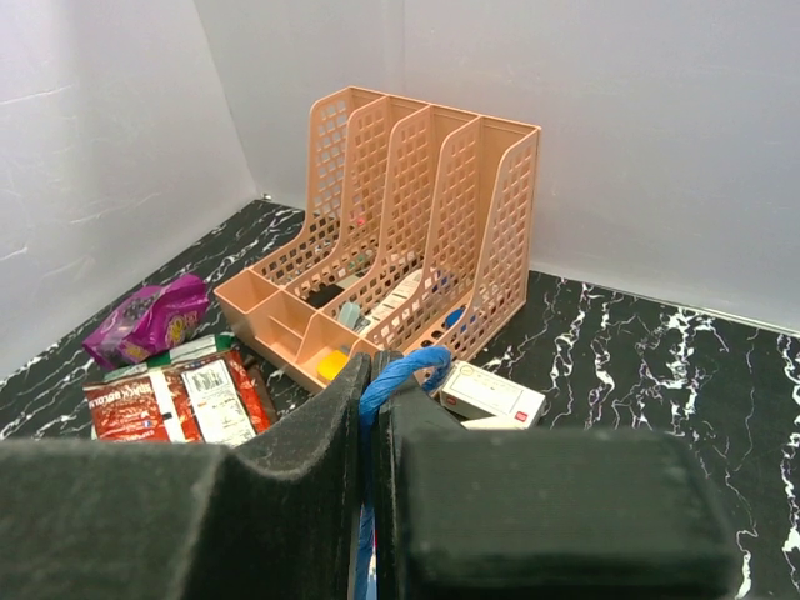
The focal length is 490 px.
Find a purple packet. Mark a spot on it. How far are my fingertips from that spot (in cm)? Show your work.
Where the fingertips would meet: at (374, 360), depth ≈ 14.9 cm
Purple packet: at (156, 318), depth ≈ 65.7 cm
Ahead = object depth - fingertip depth = 65.7 - 14.9 = 50.8 cm
Right of the fingertips ≈ -32.0 cm
Down from the fingertips ≈ 0.1 cm
Straight-line distance = √(ahead² + right² + down²) = √(50.8² + (-32.0)² + 0.1²) = 60.0 cm
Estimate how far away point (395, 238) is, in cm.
70.4
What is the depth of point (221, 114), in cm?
96.3
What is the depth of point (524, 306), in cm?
73.9
